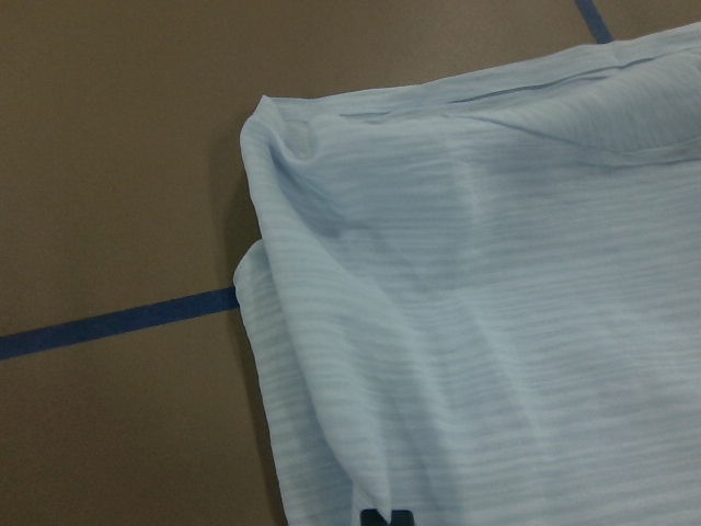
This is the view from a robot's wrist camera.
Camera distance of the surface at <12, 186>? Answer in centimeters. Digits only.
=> 23.7
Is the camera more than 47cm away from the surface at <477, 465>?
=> no
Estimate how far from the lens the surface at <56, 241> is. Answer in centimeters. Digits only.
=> 22.7
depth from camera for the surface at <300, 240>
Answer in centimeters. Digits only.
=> 21.1
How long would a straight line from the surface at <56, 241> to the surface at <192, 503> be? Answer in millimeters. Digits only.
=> 128
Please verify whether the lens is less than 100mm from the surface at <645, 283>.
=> no
